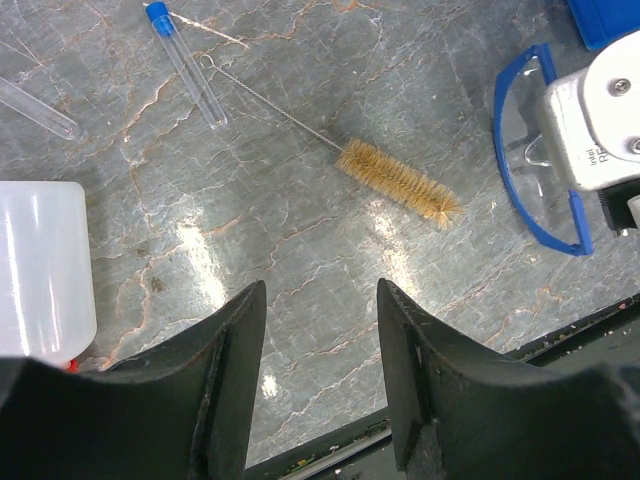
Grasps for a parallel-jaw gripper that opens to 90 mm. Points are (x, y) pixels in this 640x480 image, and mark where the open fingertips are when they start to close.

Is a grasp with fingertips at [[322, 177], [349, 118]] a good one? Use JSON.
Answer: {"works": false, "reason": "slips"}

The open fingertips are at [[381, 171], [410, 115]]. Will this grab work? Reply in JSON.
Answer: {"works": false, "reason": "finger_hits_object"}

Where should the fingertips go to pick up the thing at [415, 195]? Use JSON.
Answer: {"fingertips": [[377, 209], [407, 154]]}

